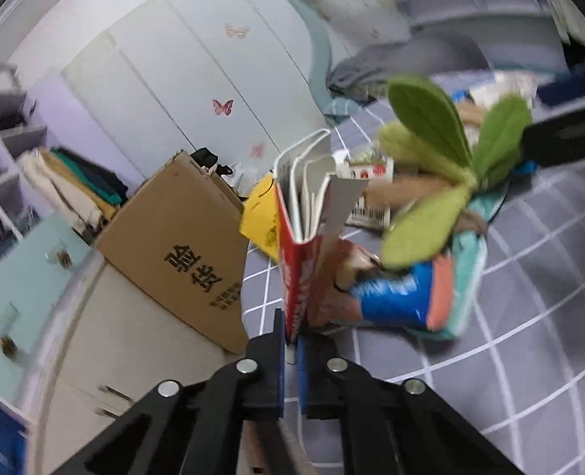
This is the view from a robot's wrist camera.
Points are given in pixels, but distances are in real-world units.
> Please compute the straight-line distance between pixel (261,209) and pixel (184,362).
0.805 m
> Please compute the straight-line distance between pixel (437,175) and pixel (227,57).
1.491 m
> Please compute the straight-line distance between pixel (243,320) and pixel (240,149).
1.376 m
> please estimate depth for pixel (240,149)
1.409 m
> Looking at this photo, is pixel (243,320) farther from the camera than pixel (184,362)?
No
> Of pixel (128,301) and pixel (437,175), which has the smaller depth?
Pixel (437,175)
